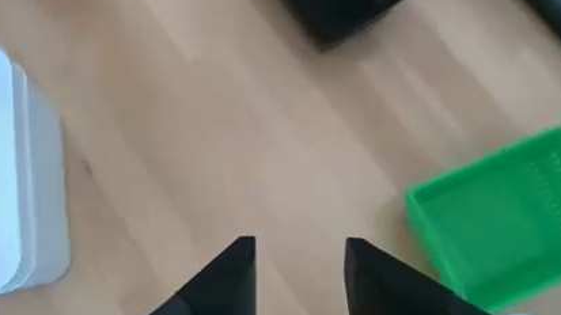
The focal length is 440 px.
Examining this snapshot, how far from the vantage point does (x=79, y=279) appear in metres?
0.396

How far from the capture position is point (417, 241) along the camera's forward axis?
40.4 cm

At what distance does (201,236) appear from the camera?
0.405 meters

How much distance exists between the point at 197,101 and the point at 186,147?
0.052m

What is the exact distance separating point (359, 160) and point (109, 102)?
264 millimetres

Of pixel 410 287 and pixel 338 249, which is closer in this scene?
pixel 410 287

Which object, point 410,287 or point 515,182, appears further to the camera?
point 515,182

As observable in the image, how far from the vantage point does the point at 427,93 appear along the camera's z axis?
458 mm

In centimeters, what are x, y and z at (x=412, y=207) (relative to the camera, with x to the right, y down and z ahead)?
(11.0, 4.2, 36.6)

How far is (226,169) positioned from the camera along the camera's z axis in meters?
0.429

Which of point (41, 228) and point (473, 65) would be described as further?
point (473, 65)

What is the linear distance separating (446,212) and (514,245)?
65mm

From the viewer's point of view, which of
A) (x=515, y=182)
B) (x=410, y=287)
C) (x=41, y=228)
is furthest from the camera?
(x=515, y=182)

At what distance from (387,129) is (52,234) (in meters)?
0.330

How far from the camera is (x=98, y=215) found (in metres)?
0.415

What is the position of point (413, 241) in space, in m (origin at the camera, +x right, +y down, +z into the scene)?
(0.123, 0.078, 0.405)

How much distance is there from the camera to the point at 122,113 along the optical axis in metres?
0.448

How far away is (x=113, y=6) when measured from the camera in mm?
485

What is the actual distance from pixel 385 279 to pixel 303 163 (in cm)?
35.4

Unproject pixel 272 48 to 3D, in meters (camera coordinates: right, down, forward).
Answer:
(-0.009, -0.117, 0.475)

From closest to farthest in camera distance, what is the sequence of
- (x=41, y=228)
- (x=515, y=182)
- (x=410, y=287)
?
(x=410, y=287), (x=41, y=228), (x=515, y=182)

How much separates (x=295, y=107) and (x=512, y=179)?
0.218 meters

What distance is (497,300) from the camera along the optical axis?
343mm
